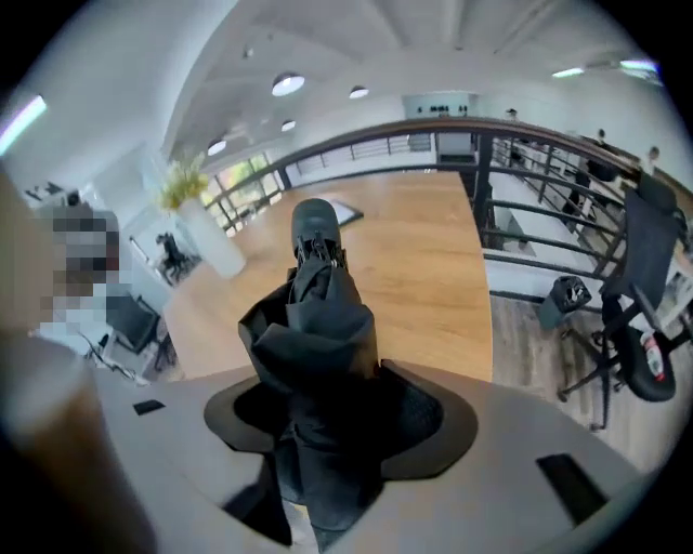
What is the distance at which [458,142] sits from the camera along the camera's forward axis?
15.461ft

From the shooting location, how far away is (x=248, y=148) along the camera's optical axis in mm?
4061

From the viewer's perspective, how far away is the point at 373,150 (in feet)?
18.321

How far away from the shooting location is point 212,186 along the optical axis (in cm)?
462.5

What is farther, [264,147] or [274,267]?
[264,147]

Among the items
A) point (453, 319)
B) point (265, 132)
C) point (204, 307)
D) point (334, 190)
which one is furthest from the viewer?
point (265, 132)

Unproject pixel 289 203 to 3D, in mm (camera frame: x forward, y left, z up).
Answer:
(770, 287, 375)

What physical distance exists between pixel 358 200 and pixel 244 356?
551 millimetres

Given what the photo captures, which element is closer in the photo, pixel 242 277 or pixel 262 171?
pixel 242 277

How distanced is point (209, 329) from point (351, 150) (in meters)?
7.714

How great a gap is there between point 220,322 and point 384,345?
339mm

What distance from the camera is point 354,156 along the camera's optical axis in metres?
5.955

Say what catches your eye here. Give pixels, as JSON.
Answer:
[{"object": "umbrella", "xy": [319, 324]}]

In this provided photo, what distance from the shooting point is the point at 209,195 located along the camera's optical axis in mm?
4667

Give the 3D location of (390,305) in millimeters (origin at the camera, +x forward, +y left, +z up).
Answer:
(234, -65, -42)

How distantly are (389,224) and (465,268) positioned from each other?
0.685 ft

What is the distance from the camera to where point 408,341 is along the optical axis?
19.1cm

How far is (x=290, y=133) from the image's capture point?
5448 millimetres
